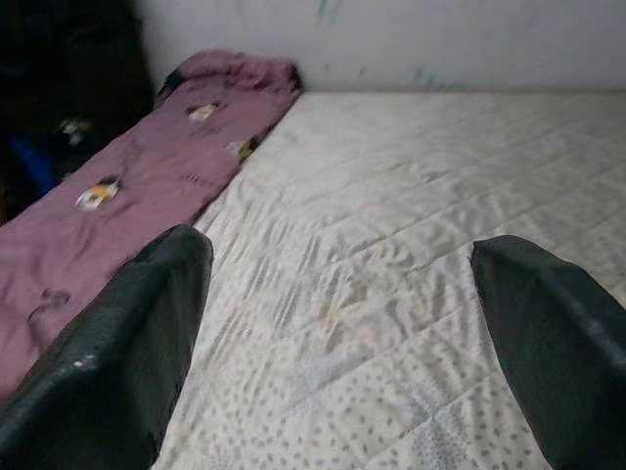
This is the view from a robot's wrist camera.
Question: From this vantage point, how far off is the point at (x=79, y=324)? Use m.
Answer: 0.06 m

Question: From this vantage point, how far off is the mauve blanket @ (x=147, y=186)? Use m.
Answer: 0.87 m

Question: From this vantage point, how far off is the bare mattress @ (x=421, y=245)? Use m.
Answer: 0.68 m

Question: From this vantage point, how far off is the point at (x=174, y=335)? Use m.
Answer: 0.08 m

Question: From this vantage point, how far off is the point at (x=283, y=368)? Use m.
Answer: 0.51 m

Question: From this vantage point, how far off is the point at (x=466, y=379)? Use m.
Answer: 0.48 m

